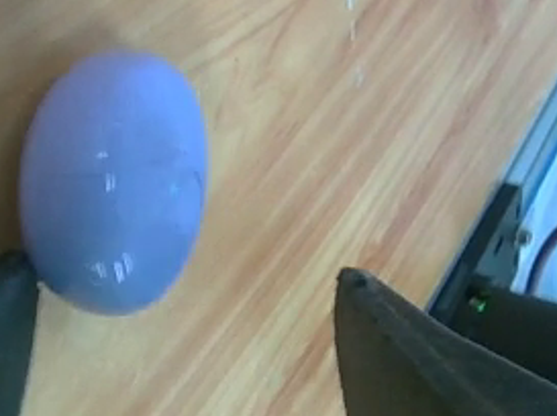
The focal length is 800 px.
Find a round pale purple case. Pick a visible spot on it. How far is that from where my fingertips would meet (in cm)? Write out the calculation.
Where the fingertips would meet: at (175, 277), depth ~ 14.9 cm
Round pale purple case: at (115, 151), depth ~ 13.2 cm
Ahead = object depth - fingertip depth = 13.2 - 14.9 = -1.7 cm
Right of the fingertips ~ -1.0 cm
Down from the fingertips ~ -2.3 cm
Straight-line distance = sqrt(ahead**2 + right**2 + down**2) = sqrt((-1.7)**2 + (-1.0)**2 + (-2.3)**2) = 3.0 cm
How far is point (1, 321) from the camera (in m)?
0.123
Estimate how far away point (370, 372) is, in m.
0.111
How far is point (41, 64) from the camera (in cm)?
14.6
